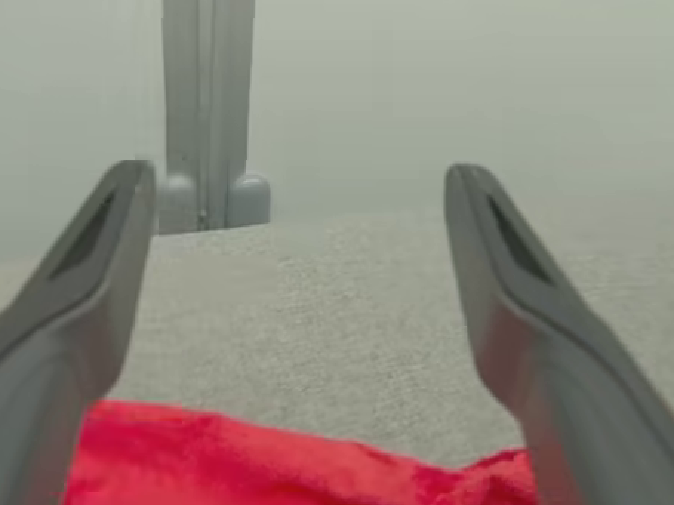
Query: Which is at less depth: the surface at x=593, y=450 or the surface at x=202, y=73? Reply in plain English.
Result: The nearer to the camera, of the surface at x=593, y=450 and the surface at x=202, y=73, is the surface at x=593, y=450.
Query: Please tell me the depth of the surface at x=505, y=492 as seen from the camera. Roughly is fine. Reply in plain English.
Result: The distance between the lens and the surface at x=505, y=492 is 9 inches.
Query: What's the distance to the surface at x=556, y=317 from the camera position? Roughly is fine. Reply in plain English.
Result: Seen from the camera, the surface at x=556, y=317 lies at a depth of 3 inches.
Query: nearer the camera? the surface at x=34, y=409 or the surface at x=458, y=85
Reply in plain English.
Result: Out of the surface at x=34, y=409 and the surface at x=458, y=85, closest to the camera is the surface at x=34, y=409.
